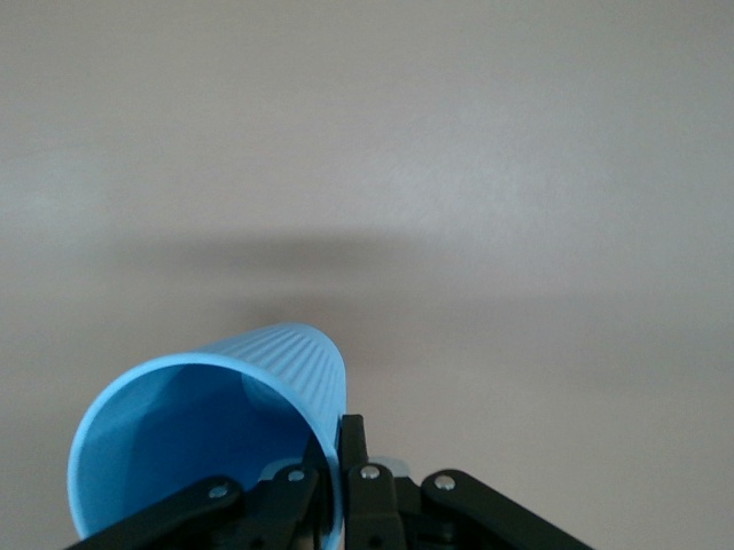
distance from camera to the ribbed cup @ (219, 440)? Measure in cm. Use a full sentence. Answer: From the look of it, the ribbed cup @ (219, 440) is 20.6 centimetres from the camera.
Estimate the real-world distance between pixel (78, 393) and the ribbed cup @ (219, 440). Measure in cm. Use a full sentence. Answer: A string stretched from pixel (78, 393) to the ribbed cup @ (219, 440) would measure 27.6 centimetres.
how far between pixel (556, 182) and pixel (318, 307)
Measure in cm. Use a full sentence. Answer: The Euclidean distance from pixel (556, 182) to pixel (318, 307) measures 22.2 centimetres.
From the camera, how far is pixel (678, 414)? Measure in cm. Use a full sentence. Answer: In this image, the depth of pixel (678, 414) is roughly 38.2 centimetres.
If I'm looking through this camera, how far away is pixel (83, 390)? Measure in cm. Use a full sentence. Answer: The distance from the camera to pixel (83, 390) is 39.9 centimetres.
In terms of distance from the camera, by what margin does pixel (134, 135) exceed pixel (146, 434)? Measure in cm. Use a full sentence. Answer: How much farther pixel (134, 135) is than pixel (146, 434) from the camera: 20.2 centimetres.
